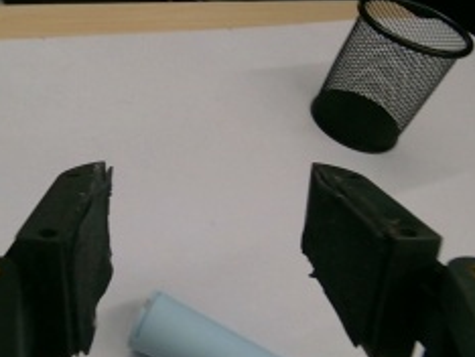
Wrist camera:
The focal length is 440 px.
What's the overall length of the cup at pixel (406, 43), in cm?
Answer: 13.1
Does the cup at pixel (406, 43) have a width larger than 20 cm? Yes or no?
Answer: no
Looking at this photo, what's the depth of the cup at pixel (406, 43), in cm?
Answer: 30.7
